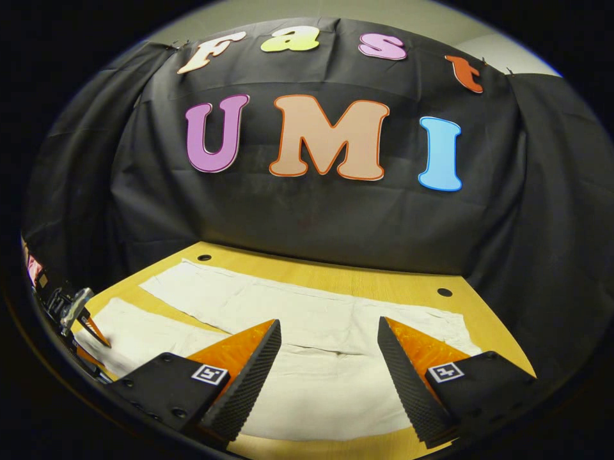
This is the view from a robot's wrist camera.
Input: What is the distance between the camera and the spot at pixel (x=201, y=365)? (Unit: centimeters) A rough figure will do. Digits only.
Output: 7
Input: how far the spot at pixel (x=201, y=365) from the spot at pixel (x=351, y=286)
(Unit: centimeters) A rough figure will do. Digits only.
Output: 55
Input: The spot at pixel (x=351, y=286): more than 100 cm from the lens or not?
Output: no
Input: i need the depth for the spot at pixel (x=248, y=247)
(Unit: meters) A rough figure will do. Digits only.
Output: 0.75
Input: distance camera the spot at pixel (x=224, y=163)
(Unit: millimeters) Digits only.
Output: 604
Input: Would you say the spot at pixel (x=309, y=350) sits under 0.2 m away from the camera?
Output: no
